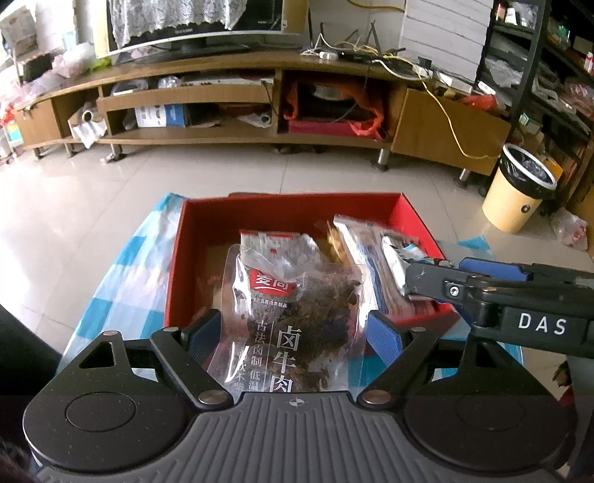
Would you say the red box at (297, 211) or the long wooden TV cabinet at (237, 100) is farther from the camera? The long wooden TV cabinet.
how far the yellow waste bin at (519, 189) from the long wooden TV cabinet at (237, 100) 39.0 inches.
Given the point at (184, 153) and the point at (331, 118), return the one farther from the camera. The point at (184, 153).
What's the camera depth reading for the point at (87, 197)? 32.7 inches.
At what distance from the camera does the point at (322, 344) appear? 5.7 inches.
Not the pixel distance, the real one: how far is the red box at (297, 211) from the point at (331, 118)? 26.4 inches.
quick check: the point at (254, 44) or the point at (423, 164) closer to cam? The point at (254, 44).
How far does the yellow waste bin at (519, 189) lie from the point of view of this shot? 28.1 inches.
